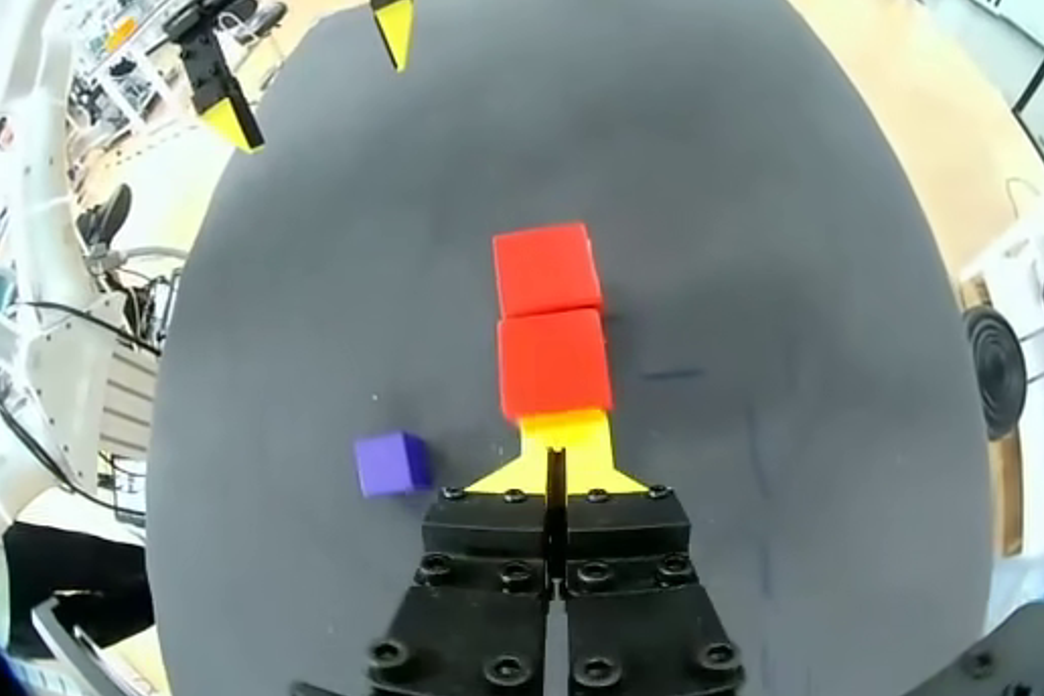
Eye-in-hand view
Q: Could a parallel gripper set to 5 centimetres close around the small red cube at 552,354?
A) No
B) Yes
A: B
